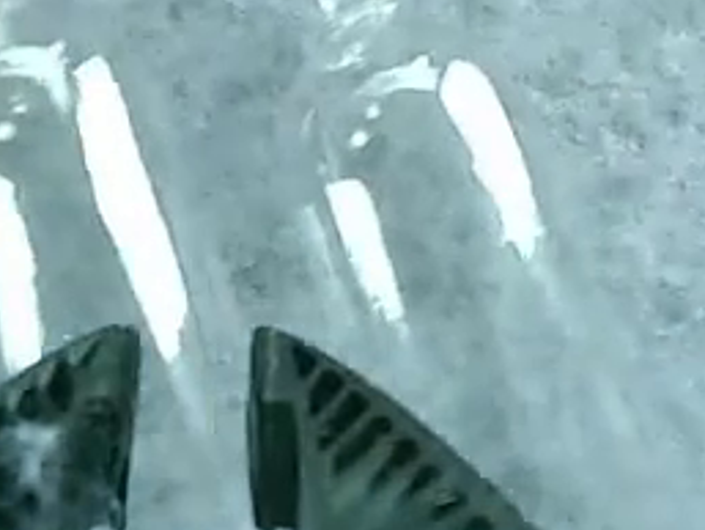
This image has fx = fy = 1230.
Does the spot at pixel [700, 372] lie beyond 5.2 in of the camera? (yes/no) yes
Compute the depth of the spot at pixel [264, 105] in camera coordinates. 8.5 in
I'm wondering how far the spot at pixel [700, 372] is from the spot at pixel [264, 105]. 3.7 in
camera-to-spot at pixel [629, 182] minus camera-to-spot at pixel [377, 468]? 5.2 in
Tell me the distance from the viewpoint to the spot at pixel [341, 1]. 9.0 in
Which is nearest the camera out of the spot at pixel [64, 270] and the spot at pixel [695, 72]? the spot at pixel [64, 270]
How far from the spot at pixel [377, 468] is the spot at pixel [629, 182]? 5.7 in
